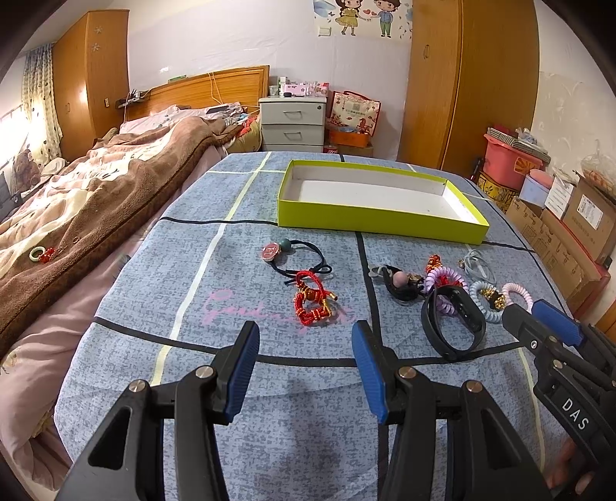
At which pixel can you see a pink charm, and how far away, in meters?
[271, 251], 0.223 meters

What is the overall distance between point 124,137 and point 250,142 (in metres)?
1.05

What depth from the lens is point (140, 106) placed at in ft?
4.54

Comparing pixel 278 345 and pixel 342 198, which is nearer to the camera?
pixel 278 345

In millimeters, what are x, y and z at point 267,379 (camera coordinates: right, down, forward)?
(-24, 73, 138)

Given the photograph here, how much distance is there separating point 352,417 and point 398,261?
0.16 metres

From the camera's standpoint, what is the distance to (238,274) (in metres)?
0.21

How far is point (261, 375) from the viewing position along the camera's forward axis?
14.0cm

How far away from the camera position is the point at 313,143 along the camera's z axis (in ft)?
4.29

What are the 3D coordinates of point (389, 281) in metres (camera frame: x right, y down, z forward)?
(0.073, 0.014, 0.195)

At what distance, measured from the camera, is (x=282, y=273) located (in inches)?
8.38

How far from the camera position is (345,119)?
1423mm

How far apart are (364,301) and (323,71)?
72.22 inches

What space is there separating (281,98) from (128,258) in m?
1.21

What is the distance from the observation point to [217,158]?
31.02 inches

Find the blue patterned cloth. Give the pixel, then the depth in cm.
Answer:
(270,443), 10.8 cm

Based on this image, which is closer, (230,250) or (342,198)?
(230,250)

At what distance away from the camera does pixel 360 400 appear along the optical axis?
0.425 ft

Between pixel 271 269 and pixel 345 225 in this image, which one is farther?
pixel 345 225
